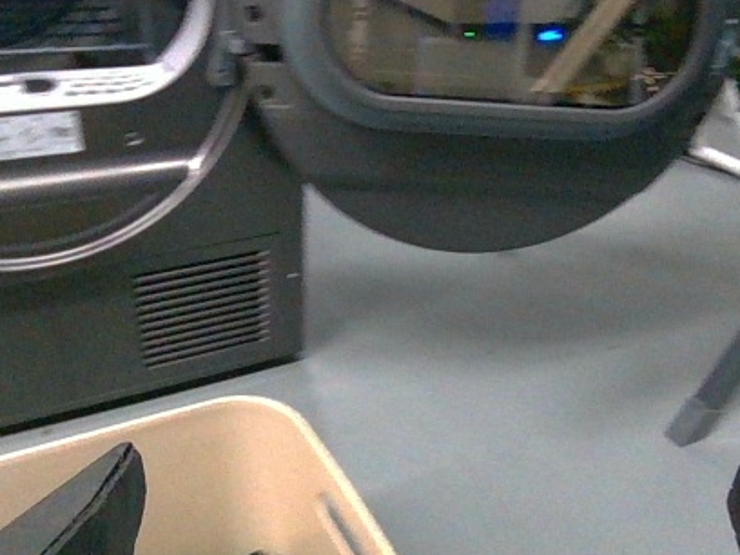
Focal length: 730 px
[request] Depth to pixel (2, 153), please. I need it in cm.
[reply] Around 74.8cm.
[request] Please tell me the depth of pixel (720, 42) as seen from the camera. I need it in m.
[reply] The camera is 0.759m from pixel (720, 42).
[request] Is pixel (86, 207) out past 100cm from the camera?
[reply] no
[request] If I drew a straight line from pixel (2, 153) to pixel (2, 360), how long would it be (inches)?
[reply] Straight line: 9.4in.
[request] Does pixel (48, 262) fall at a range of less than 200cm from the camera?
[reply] yes
